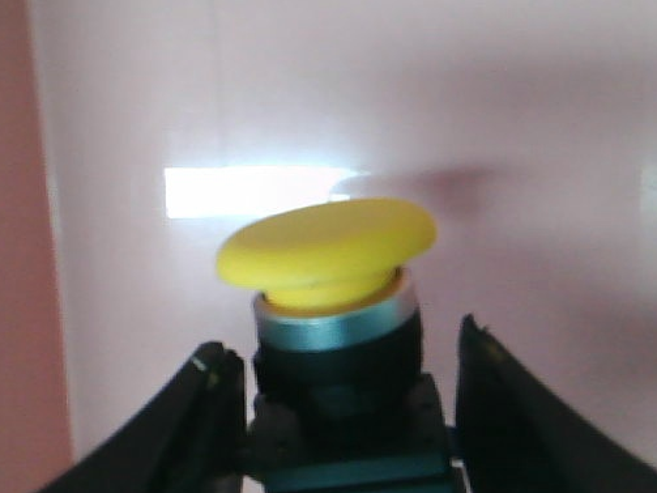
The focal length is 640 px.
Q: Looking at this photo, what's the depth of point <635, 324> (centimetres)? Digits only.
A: 20
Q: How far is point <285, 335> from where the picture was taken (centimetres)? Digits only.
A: 10
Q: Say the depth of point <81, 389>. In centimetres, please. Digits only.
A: 22
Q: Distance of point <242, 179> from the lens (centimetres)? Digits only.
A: 21
